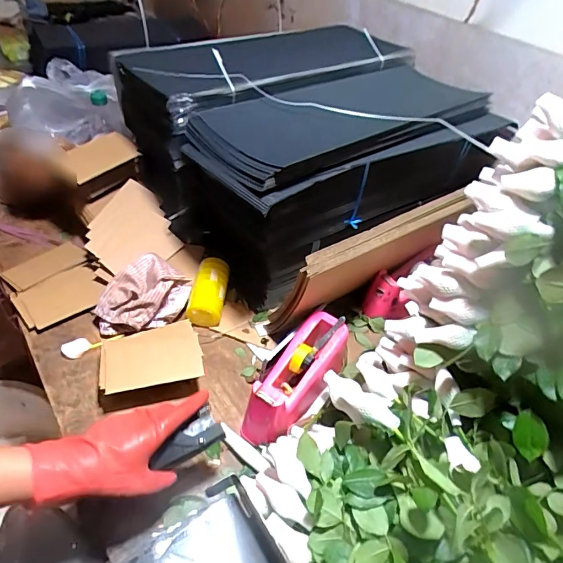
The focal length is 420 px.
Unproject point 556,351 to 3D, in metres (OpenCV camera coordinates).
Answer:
(0.312, 0.079, 0.477)

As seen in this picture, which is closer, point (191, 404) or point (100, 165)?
point (191, 404)

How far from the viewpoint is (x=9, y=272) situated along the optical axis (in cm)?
80.6

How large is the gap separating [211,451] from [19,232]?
66.7 cm

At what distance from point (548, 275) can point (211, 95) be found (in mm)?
563

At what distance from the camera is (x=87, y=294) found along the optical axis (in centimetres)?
77.4

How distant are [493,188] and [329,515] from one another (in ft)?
1.377

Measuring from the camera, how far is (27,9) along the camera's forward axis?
179.6cm

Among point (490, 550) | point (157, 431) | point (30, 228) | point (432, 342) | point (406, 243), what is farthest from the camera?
point (30, 228)

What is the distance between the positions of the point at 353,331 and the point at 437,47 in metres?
0.650

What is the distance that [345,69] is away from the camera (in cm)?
77.8

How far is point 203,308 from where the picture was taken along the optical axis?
0.730 m

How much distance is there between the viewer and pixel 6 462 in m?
0.410

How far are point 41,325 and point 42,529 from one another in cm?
33.7

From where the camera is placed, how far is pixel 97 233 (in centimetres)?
82.9

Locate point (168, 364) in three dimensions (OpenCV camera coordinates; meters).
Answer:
(-0.169, 0.125, 0.631)

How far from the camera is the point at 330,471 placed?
51.1cm

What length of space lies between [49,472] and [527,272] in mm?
566

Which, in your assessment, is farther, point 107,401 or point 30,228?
point 30,228

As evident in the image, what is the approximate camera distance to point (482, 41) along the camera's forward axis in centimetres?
82.9

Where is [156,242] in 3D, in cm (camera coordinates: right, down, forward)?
(-24.4, -7.7, 82.1)

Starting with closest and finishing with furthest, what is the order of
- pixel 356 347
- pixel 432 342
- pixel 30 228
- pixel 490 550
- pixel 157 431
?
pixel 490 550 < pixel 157 431 < pixel 432 342 < pixel 356 347 < pixel 30 228

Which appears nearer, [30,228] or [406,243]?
[406,243]
